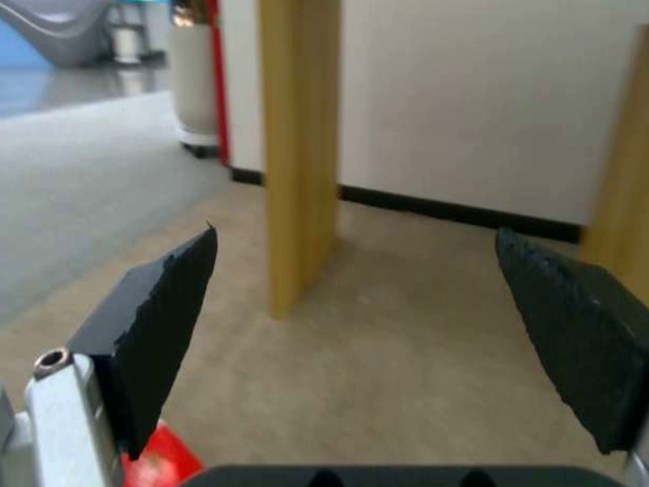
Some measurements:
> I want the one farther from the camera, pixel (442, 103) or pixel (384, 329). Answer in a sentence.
Pixel (442, 103) is deeper.
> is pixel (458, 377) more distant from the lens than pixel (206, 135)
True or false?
false
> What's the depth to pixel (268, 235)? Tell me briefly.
Maybe 736mm.
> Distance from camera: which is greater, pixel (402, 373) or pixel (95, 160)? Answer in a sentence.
Pixel (95, 160) is the more distant one.
